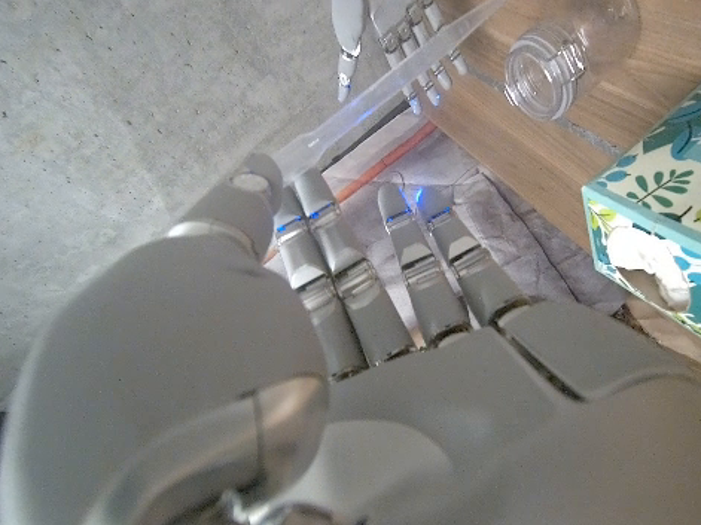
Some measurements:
- Determine whether the spot at pixel (x=17, y=45) is located at a distance greater than 0.5 metres from the camera. Return a boolean.
= true
- From the camera's viewpoint, is the spot at pixel (x=549, y=210) closer in than the spot at pixel (x=475, y=143)? Return a boolean.
= true
- what is distance of the spot at pixel (x=402, y=149) to the camera
[m] Leave out the unit.
= 0.934
- What depth would a depth sensor at the camera report for the spot at pixel (x=14, y=302)? [m] Leave out the unit.
= 0.977
- Seen from the camera, which is farther off, the spot at pixel (x=618, y=116) or the spot at pixel (x=658, y=152)?
= spot at pixel (x=618, y=116)
